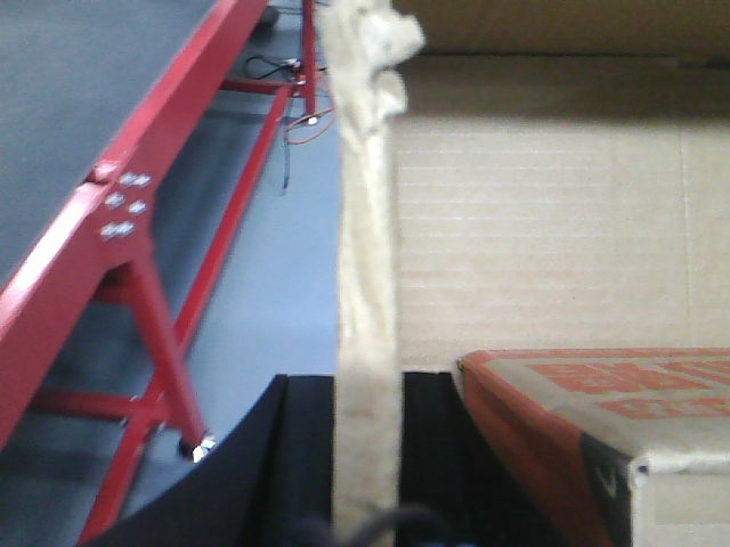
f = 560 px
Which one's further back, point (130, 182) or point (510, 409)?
Point (130, 182)
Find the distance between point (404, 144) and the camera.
30.0 cm
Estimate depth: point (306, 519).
7.4 cm
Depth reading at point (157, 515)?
6.8 cm
